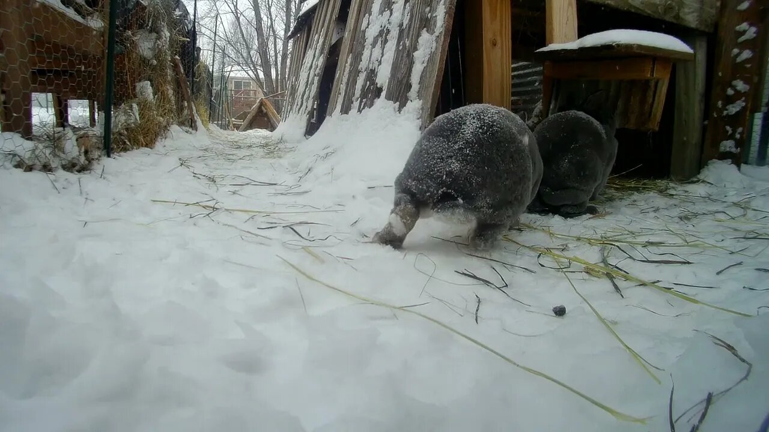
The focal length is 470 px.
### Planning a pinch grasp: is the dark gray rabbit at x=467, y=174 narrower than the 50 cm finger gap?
yep

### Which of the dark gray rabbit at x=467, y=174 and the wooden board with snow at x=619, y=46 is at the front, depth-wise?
the dark gray rabbit

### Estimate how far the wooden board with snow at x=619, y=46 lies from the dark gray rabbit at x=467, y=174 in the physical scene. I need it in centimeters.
~54 cm

